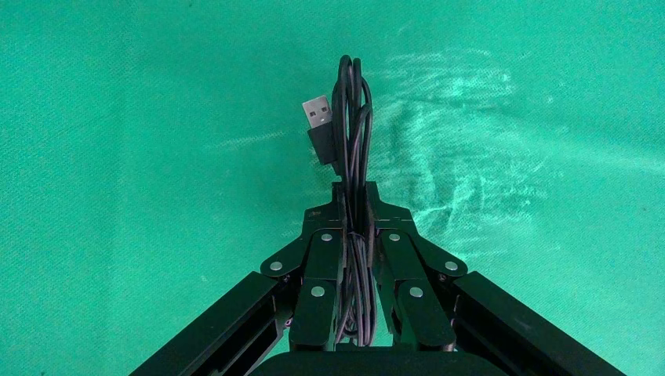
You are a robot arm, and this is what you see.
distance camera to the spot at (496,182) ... 19 cm
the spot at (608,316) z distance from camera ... 21 cm
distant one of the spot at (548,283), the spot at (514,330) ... the spot at (548,283)
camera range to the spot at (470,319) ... 9 cm
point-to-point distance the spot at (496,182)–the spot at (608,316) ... 11 cm
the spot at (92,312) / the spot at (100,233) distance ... 4 cm
